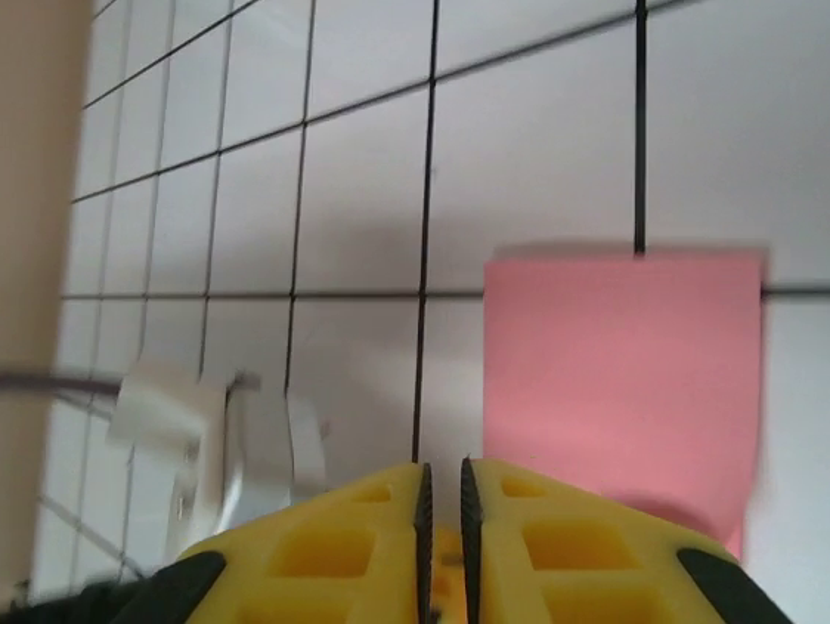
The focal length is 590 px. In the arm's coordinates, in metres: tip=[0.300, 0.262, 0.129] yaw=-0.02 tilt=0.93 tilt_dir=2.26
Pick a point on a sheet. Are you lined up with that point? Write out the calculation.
Sheet: at (621, 388)
Going straight down, the gripper lands at: (697, 436)
Offset right in the image ≈ -0.023 m
Offset up in the image ≈ 0.015 m
Image right, in the arm's axes = (cos(yaw), sin(yaw)) = (cos(-0.02), sin(-0.02)) = (1.000, -0.020)
Image up, in the arm's axes = (-sin(yaw), cos(yaw)) = (0.020, 1.000)
Move = offset right * image right + offset up * image up = -0.023 * (1.000, -0.020) + 0.015 * (0.020, 1.000) = (-0.023, 0.015) m
Goal = tip + move = (0.300, 0.262) + (-0.023, 0.015) = (0.277, 0.277) m
Length of the move = sqrt((-0.023)^2 + 0.015^2) = 0.027 m
Lined up (within 0.02 m)? 0.027 >= 0.02, so no
